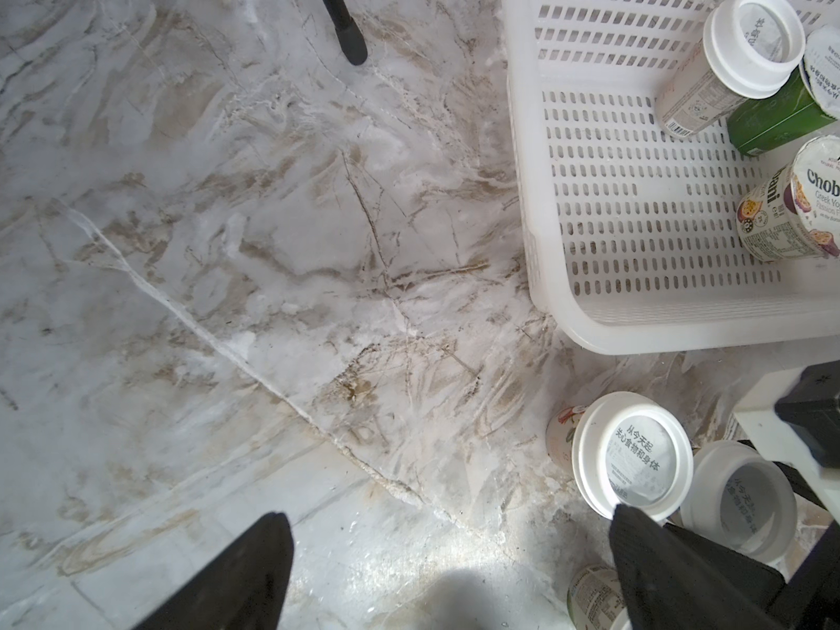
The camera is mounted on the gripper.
Taking the white yogurt cup at (x=620, y=442) as reference, does the Chobani cup at (x=812, y=213) lie to the right or left of it in the picture?
Answer: right
Fingers open to 3 centimeters. Is the white yogurt cup at (x=620, y=442) too wide for them? (Y/N)
Answer: Y
Looking at the picture, is the white yogurt cup at (x=620, y=442) down or up from the Chobani cup at (x=812, y=213)? Just say which.
Answer: down
